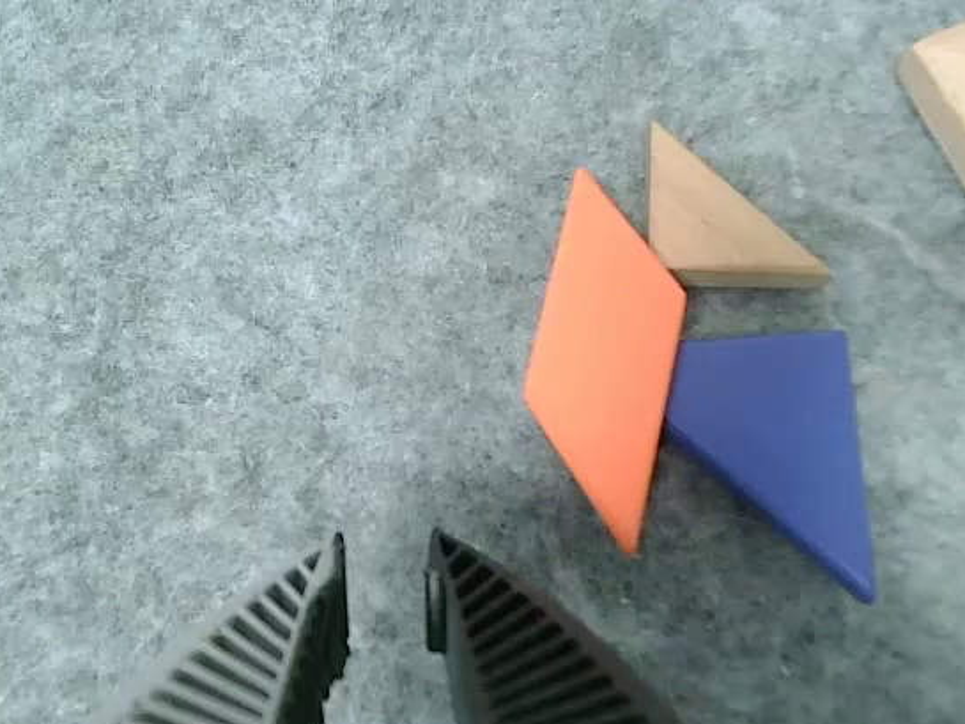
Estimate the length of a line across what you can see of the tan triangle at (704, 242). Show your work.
Actual span ≈ 1.9 cm
Endpoints: (677, 275), (743, 197)
Apparent span = √((743 - 677)² + (275 - 197)²) = 102 px
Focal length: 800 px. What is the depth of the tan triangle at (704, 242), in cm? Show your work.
Distance = focal length × actual span / apparent span = 800 × 1.9 / 102 = 14.9 cm
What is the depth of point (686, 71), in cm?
16.1
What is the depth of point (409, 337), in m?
0.16
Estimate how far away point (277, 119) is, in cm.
18.4
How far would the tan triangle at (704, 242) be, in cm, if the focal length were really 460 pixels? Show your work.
Distance = focal length × actual span / apparent span = 460 × 1.9 / 102 = 8.6 cm
